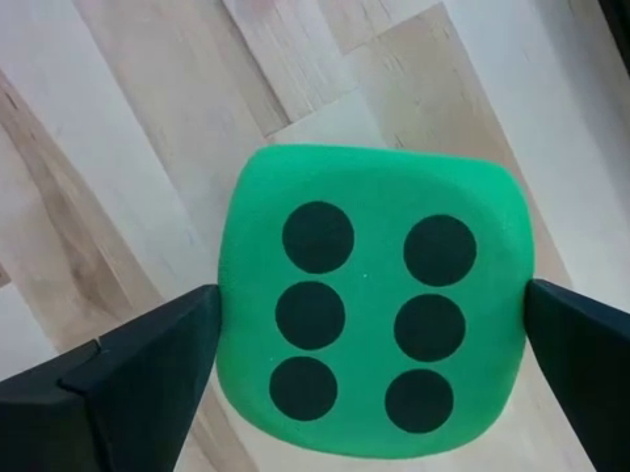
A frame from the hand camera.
The spot at pixel (528, 87) is at a depth of 6 inches.
The range from the camera to the spot at pixel (529, 29) is 6 inches.
From the viewpoint of this photo, the spot at pixel (156, 401) is 3 inches away.
Measured in 3D, the distance from the spot at pixel (528, 87) to the spot at pixel (64, 216) is 8 inches.
